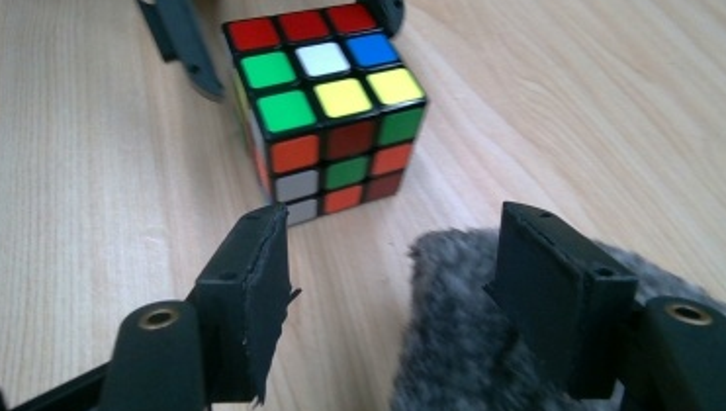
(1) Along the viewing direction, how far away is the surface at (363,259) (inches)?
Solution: 6.7
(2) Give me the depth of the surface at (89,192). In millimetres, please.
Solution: 169
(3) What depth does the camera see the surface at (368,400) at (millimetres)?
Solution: 144
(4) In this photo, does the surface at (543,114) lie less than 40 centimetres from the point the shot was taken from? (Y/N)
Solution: Y
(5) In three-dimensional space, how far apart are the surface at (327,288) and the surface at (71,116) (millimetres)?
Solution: 139
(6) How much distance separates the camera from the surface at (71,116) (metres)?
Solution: 0.186
